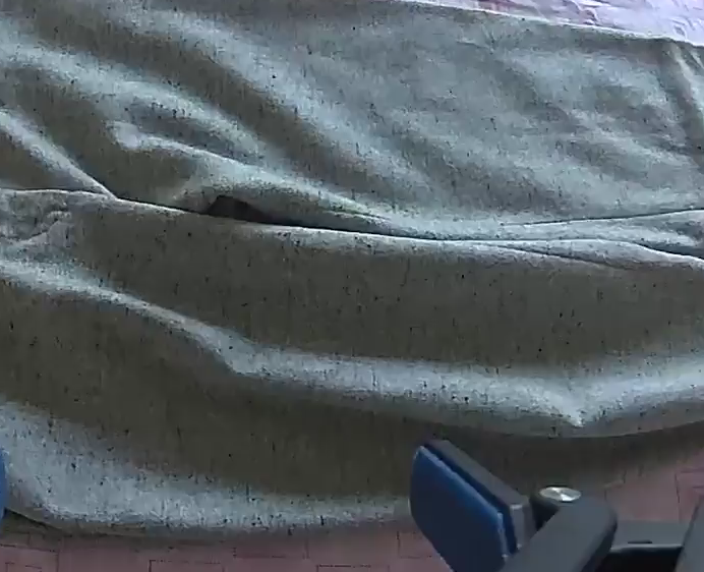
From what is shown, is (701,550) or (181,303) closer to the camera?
(701,550)

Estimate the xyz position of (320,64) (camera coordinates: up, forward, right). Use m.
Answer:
(0.139, 0.463, -0.017)

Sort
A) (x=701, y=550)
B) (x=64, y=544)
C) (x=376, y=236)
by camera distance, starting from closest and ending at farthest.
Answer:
(x=701, y=550) → (x=64, y=544) → (x=376, y=236)

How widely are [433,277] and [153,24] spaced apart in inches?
9.36

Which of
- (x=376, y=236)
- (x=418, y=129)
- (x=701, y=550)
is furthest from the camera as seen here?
(x=418, y=129)

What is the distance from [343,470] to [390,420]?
0.03 metres

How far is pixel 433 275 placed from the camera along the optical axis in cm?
39.3

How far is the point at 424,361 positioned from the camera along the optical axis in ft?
1.28

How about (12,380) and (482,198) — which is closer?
(12,380)

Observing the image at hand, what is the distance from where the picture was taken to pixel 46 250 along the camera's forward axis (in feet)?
1.20

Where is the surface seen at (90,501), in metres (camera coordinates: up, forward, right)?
(-0.103, 0.333, -0.121)

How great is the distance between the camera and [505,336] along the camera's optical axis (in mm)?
404

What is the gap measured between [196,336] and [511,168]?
0.704 feet

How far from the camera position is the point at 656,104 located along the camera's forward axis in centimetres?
49.2

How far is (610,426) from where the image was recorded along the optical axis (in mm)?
372

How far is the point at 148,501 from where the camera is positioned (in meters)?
0.34

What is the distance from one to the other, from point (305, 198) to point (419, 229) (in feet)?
0.22

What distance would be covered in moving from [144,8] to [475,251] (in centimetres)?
25.9

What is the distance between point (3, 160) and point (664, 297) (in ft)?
1.26

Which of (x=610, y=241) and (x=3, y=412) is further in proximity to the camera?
(x=610, y=241)

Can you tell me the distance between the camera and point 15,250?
1.184ft

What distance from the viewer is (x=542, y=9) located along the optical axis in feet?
1.72

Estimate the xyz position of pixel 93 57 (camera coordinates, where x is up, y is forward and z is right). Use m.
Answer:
(0.143, 0.437, -0.158)
